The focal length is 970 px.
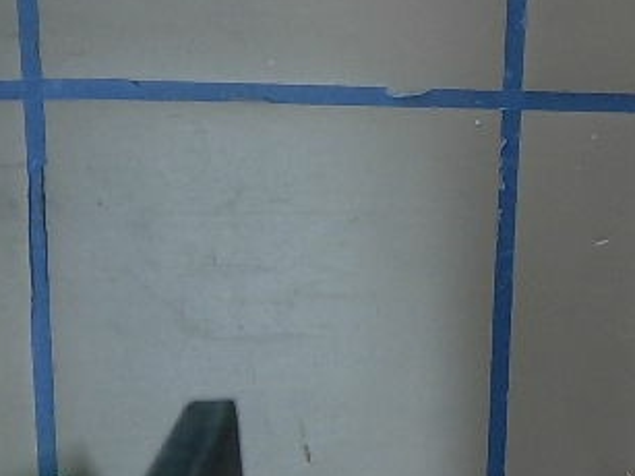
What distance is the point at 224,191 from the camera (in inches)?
19.99

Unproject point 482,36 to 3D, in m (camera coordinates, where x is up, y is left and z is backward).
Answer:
(0.101, -0.082, -0.476)

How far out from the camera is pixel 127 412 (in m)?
0.541

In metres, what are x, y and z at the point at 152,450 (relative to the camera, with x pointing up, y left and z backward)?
(-0.113, 0.087, -0.545)

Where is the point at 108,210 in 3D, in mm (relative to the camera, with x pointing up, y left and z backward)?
(15, 105, -516)

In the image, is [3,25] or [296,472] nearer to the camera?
[3,25]

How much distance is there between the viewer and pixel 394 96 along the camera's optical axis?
1.600 ft

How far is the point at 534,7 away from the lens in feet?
1.542

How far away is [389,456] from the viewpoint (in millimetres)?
534

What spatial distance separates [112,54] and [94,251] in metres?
0.102

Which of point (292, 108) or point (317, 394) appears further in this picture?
point (317, 394)

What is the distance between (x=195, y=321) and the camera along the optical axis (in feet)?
1.724

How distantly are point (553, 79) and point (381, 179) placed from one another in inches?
4.00

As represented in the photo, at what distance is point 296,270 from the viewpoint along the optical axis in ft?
1.686

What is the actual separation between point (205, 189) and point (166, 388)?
11.0 cm

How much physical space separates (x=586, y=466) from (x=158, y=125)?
29.2 centimetres

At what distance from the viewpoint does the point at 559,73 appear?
47.6cm

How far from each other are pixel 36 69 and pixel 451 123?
8.21 inches

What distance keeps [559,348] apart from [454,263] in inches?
2.91

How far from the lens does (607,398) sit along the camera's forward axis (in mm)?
514
